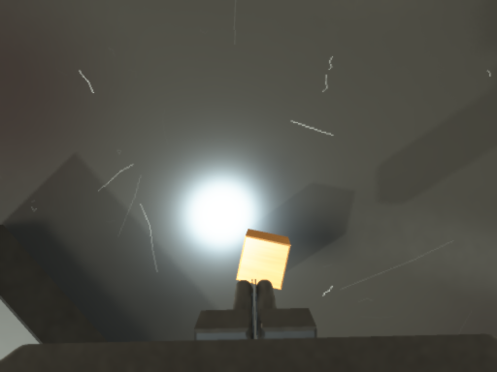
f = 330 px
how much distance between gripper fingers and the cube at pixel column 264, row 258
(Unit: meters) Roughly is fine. 0.03 meters.
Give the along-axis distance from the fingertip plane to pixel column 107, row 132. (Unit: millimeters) 55 millimeters.
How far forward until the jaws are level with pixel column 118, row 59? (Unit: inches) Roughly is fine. 2 inches.
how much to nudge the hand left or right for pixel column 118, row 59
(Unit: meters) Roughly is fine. Left: 0.09 meters.
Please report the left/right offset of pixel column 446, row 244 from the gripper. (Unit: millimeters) Right: 120 millimeters.
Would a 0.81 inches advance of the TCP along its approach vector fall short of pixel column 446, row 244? Yes.
